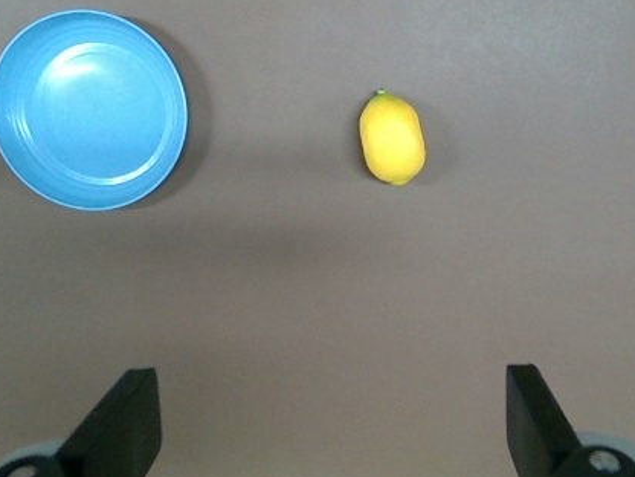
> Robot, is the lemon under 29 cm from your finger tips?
no
